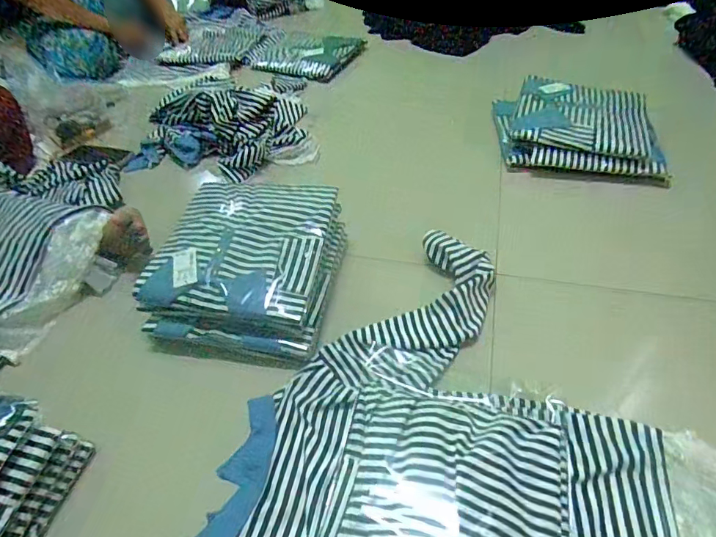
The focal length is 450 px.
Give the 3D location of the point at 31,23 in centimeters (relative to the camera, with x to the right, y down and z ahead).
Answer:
(-92.7, -69.8, 127.4)

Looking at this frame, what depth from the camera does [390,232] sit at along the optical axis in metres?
0.922

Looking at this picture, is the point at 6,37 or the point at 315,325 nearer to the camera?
the point at 315,325

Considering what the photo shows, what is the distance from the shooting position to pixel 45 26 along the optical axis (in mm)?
1292

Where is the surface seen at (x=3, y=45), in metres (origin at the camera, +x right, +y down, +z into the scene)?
(-0.936, -0.589, 1.182)

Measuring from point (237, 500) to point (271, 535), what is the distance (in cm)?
5.9

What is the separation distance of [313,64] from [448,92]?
1.391 ft

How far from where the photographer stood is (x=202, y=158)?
41.20 inches

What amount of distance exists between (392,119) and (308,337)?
707mm

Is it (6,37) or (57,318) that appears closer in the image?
(57,318)

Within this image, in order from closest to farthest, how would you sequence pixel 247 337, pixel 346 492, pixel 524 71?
1. pixel 346 492
2. pixel 247 337
3. pixel 524 71

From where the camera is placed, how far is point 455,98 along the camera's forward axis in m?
1.174

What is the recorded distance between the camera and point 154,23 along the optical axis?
150.8cm

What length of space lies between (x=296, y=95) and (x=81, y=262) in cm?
70.2

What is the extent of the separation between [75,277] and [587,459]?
84.0cm

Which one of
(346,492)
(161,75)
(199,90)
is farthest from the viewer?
(161,75)

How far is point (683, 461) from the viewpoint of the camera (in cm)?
53.3

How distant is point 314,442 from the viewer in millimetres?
592

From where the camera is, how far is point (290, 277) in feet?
2.209

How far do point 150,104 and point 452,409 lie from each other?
1246 mm

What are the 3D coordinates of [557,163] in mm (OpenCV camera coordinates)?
(406, -213, 914)

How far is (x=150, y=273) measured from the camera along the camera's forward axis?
692 mm
